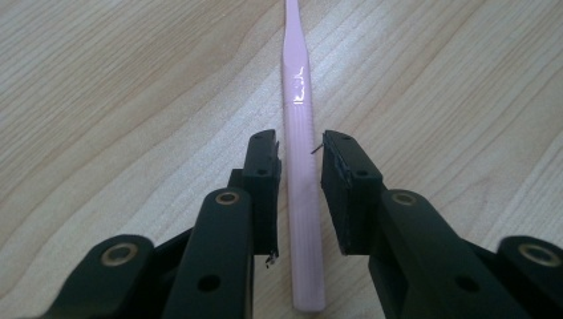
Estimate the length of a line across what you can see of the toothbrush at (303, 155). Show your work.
Real span ≈ 1.2 cm
Edges: (287, 156), (313, 155)
Apparent span = √((313 − 287)² + (156 − 155)²) = 26 px
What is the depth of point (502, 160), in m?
0.132
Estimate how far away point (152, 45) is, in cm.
13.8
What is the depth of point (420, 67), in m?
0.140
